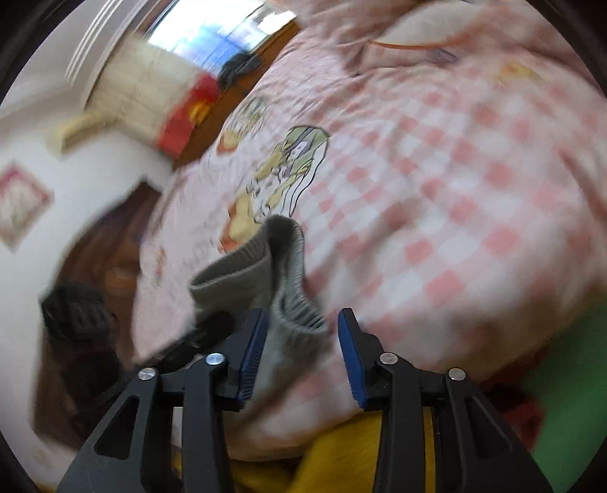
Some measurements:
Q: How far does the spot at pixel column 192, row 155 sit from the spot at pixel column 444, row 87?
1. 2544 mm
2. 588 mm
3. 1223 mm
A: 1
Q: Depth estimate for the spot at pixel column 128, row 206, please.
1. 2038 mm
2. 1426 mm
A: 2
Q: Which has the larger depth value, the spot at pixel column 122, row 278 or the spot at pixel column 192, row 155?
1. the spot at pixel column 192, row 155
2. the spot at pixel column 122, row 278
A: 1
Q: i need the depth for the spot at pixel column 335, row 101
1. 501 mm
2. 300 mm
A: 2
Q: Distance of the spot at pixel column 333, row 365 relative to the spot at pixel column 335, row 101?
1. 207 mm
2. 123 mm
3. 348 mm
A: 3
